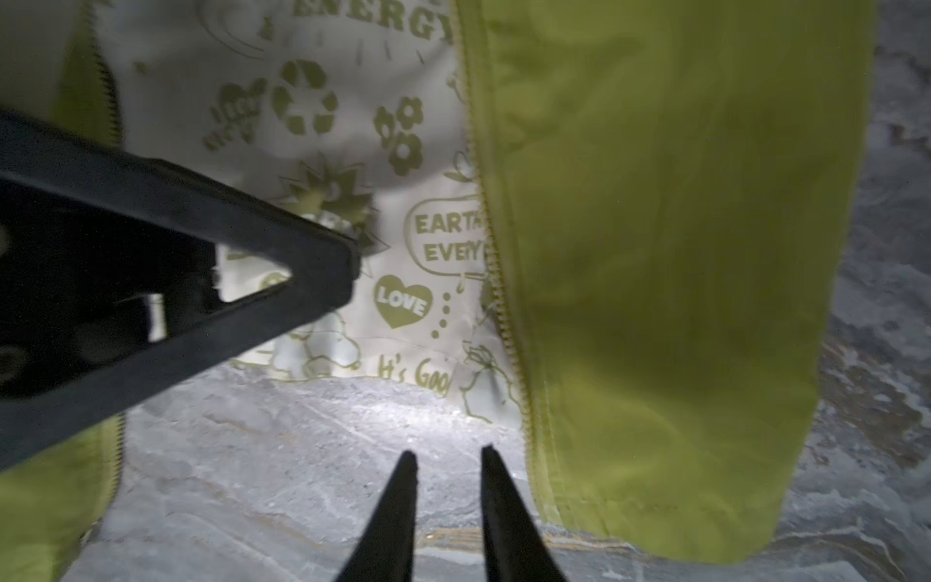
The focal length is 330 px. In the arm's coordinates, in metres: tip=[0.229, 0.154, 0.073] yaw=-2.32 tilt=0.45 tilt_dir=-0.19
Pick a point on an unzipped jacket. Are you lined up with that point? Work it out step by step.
Unzipped jacket: at (655, 252)
Spot straight below the gripper: (478, 384)
Offset right in the picture ≈ 0.072 m
Offset up in the picture ≈ 0.059 m
Picture right, in the arm's axes = (cos(yaw), sin(yaw)) = (cos(-2.32), sin(-2.32)) = (-0.681, -0.732)
Picture up, in the arm's axes = (-sin(yaw), cos(yaw)) = (0.732, -0.681)
Move = offset right × picture right + offset up × picture up = 0.072 × (-0.681, -0.732) + 0.059 × (0.732, -0.681) = (-0.006, -0.093) m
New position = tip + move = (0.229, 0.154) + (-0.006, -0.093) = (0.223, 0.061) m
Distance to move = √((-0.006)² + (-0.093)²) = 0.093 m
Lined up (within 0.02 m)? 0.093 ≥ 0.02, so no
